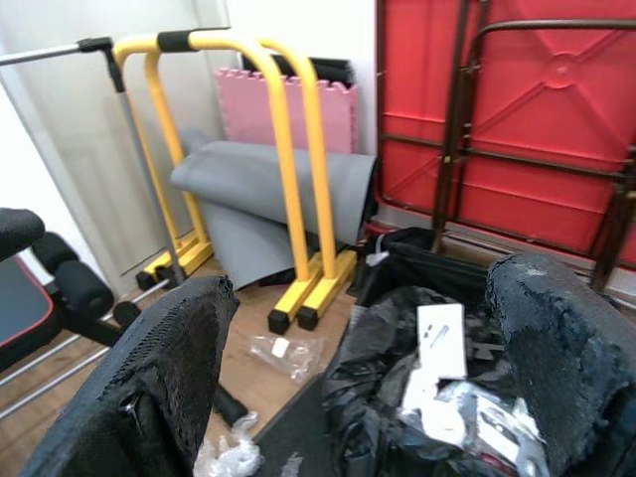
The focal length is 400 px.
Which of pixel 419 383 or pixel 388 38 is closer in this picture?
pixel 419 383

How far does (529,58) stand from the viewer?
857 millimetres

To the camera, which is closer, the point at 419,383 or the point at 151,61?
the point at 419,383

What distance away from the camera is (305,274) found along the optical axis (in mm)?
1224

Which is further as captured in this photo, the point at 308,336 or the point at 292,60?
the point at 308,336

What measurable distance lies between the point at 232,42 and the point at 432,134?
55.0cm

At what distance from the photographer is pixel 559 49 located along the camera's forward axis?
0.820 metres

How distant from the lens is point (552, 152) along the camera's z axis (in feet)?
3.031

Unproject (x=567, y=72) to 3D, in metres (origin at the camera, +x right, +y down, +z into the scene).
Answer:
(0.515, -0.338, 0.832)

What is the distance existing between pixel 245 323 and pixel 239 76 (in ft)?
2.669

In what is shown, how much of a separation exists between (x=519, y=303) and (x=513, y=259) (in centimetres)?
2.0

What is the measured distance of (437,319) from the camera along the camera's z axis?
2.832ft

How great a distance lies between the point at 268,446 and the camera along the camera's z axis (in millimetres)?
887

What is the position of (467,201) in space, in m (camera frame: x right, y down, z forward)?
(0.408, -0.094, 1.106)

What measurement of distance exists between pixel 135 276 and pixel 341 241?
2.284ft

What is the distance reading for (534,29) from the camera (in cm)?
80.0

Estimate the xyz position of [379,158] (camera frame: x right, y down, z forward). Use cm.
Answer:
(18.0, -22.8, 119.9)

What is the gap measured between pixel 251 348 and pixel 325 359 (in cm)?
19.5

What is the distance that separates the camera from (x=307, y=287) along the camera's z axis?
1.226m

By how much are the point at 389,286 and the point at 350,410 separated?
312 mm

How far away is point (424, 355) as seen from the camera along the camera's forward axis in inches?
33.87
